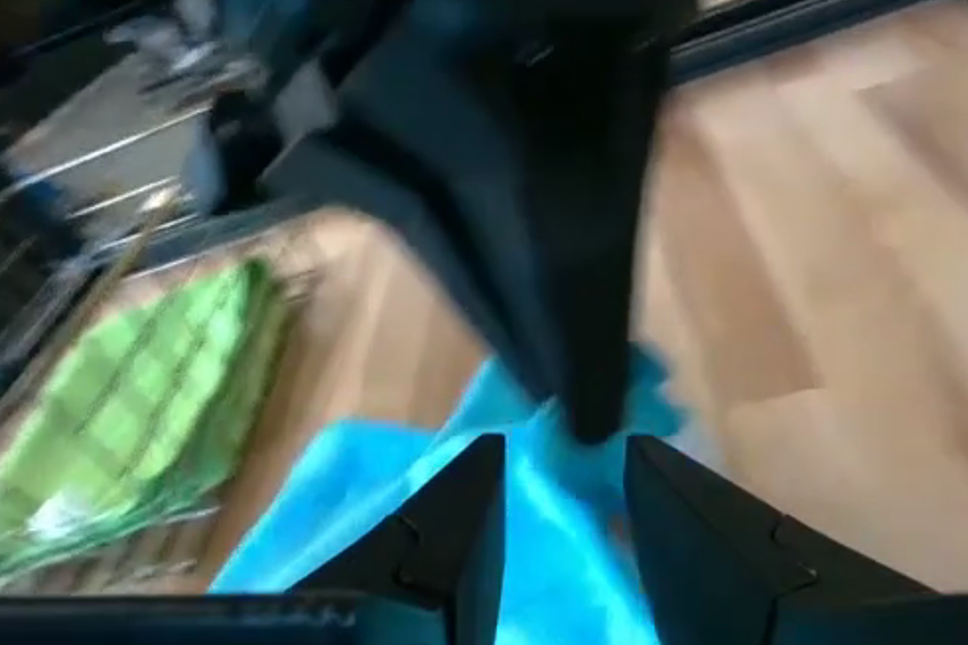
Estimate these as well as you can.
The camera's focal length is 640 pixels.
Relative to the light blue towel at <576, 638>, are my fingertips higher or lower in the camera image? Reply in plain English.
In the camera image, the fingertips appear higher than the light blue towel at <576, 638>.
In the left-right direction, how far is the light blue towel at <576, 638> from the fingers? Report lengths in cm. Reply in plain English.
0.9 centimeters right, roughly.
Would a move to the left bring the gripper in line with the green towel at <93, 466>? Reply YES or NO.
YES
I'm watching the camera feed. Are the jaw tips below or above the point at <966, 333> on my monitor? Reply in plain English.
The jaw tips appear below the point at <966, 333> in the camera image.
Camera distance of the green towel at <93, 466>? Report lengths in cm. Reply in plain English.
It's roughly 33.3 centimeters from the lens.
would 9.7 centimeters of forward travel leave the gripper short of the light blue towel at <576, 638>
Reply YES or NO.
NO
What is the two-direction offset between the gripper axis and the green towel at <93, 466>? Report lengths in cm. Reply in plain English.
Move 23.4 centimeters left and 11.4 centimeters down.
